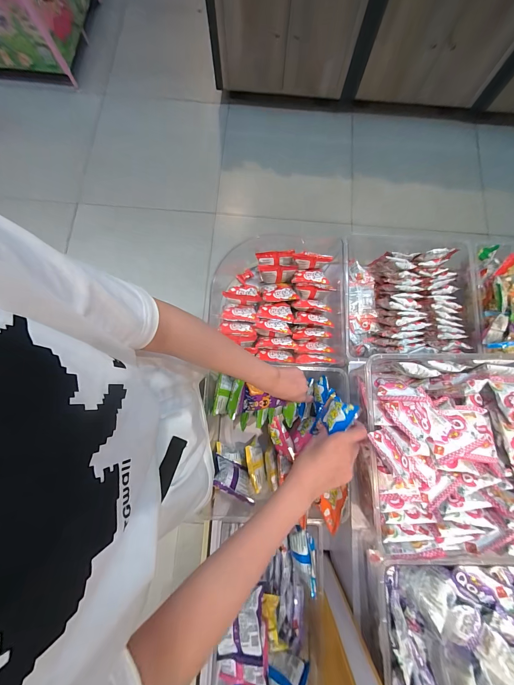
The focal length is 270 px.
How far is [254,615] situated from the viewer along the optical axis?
50.3 centimetres

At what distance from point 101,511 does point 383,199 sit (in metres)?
2.029

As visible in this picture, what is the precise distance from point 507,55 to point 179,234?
2.059m

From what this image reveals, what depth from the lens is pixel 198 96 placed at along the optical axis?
2.067 m

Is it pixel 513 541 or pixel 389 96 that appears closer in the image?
pixel 513 541

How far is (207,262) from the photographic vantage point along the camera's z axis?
1887mm

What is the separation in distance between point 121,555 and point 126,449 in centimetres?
8.0

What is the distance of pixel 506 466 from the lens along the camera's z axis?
0.440m

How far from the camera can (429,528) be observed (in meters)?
0.421

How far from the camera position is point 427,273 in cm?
67.7

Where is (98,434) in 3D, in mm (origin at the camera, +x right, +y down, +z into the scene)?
(-126, 73, 225)

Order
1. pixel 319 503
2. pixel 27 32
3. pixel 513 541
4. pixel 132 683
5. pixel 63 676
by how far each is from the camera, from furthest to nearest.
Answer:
pixel 27 32
pixel 319 503
pixel 513 541
pixel 132 683
pixel 63 676

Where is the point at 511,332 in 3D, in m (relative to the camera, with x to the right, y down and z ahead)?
(0.579, -0.026, 0.613)

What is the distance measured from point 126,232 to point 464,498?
2.064 m

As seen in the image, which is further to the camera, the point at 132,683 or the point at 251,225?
the point at 251,225

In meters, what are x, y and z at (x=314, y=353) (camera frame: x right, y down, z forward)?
(0.137, 0.024, 0.651)

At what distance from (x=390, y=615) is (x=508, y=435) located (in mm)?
328

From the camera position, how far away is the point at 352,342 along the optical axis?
0.664 meters

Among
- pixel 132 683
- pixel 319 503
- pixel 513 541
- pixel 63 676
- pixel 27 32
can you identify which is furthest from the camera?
pixel 27 32

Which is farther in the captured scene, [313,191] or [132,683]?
[313,191]

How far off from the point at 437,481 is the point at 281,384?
29.5 cm

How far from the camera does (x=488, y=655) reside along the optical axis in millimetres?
407

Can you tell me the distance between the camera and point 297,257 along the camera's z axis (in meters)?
0.671
